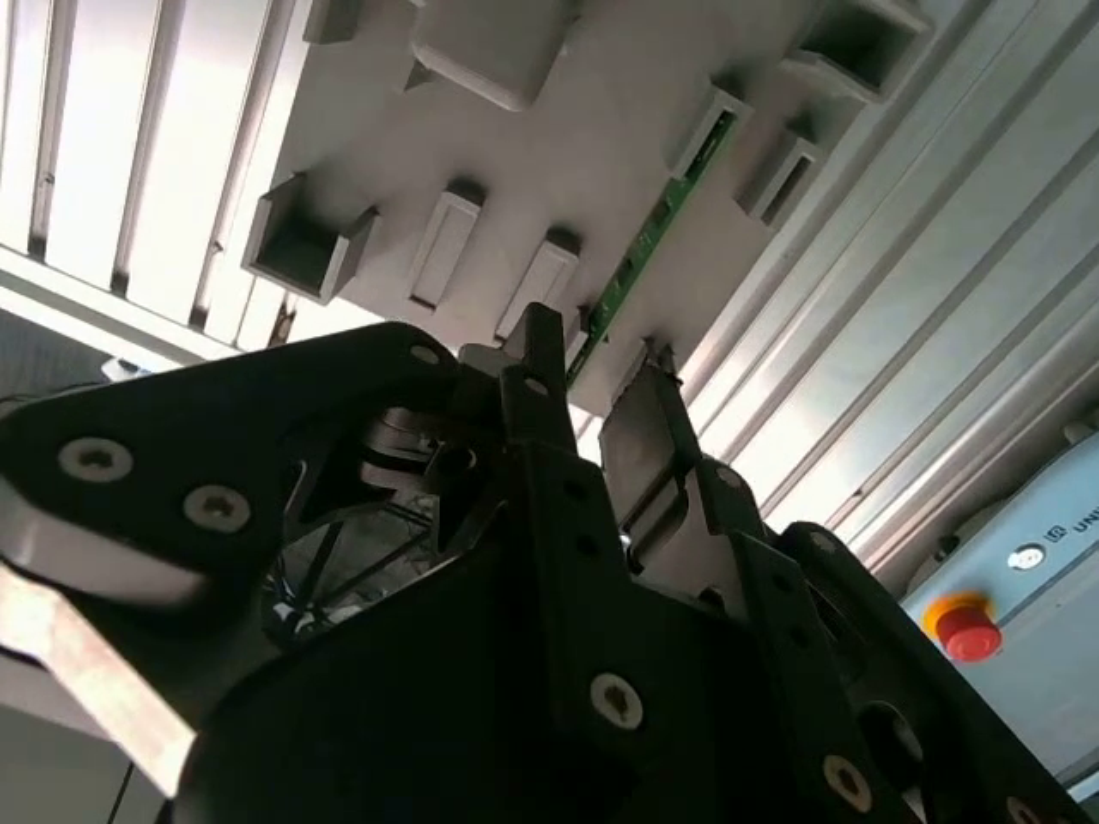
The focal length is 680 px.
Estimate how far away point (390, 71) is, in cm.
27.2
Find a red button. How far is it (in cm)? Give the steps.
Pixel: (971, 639)
Endpoints: (956, 609), (982, 659)
Span in pixels = √((982 − 956)² + (659 − 609)²) = 56 px
Physical span ≈ 2.9 cm
Distance from the camera = focal length × physical span ÷ span in pixels = 680 × 2.9 ÷ 56 = 35.2 cm
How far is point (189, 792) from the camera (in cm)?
5.1
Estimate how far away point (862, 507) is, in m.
0.384
